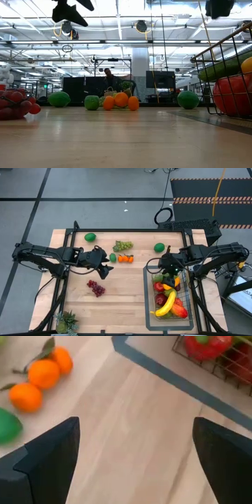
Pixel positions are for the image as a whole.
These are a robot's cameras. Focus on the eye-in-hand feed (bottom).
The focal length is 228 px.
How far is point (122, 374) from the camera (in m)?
0.390
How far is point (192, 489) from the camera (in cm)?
33.8
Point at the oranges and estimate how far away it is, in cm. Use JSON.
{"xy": [40, 376], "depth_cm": 30.6}
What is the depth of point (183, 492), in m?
0.333
